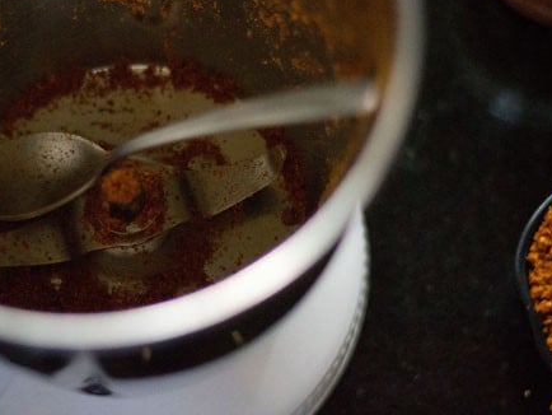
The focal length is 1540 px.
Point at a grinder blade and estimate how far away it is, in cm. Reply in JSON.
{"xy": [125, 238], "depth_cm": 42.7}
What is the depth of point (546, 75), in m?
0.46
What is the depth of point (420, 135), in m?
0.45
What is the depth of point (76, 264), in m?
0.43
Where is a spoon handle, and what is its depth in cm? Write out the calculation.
Position in the image: (262, 113)
Edge pixels: (110, 152), (374, 91)
Span in the image = sqrt((374 - 110)^2 + (152 - 91)^2) = 271 px
Real span: about 7.1 cm
Distance = focal length * real span / span in the image = 1540 * 7.1 / 271 = 40.3 cm
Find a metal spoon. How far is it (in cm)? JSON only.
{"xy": [83, 159], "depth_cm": 43.9}
